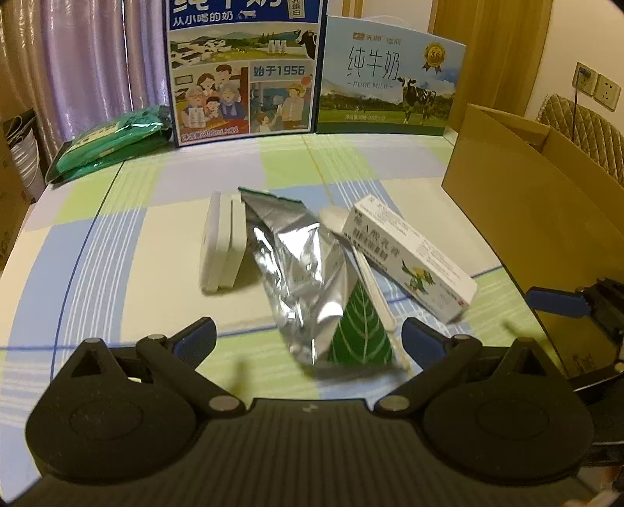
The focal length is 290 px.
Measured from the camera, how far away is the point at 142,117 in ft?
1.159

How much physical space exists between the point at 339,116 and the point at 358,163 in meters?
0.107

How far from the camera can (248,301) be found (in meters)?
0.227

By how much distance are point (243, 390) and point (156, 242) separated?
0.171 m

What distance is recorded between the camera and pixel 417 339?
0.120 metres

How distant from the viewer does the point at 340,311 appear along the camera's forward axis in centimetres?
17.6

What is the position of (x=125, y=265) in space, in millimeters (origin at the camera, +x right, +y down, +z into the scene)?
(-176, 14, 237)

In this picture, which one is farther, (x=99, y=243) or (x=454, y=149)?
(x=454, y=149)

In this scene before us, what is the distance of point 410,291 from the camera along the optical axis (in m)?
0.236

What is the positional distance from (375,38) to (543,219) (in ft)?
1.129

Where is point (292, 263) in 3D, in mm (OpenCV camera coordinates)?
(-13, 10, 214)

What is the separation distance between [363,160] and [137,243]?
31.4 cm

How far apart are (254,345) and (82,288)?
0.179 m

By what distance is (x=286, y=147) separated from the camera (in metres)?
0.410

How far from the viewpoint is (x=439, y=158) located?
43.9 centimetres

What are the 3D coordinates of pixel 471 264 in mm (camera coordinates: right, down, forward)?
(170, 15, 275)

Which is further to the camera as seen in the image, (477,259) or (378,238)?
(477,259)

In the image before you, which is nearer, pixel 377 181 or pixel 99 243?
pixel 99 243

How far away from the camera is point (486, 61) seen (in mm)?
543

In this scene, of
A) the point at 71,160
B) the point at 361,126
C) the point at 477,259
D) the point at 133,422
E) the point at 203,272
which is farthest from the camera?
the point at 361,126

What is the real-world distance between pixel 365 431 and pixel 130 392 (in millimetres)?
56

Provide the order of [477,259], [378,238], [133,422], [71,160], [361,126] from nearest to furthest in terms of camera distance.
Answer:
1. [133,422]
2. [378,238]
3. [477,259]
4. [71,160]
5. [361,126]

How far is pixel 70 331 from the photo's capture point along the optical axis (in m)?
0.181
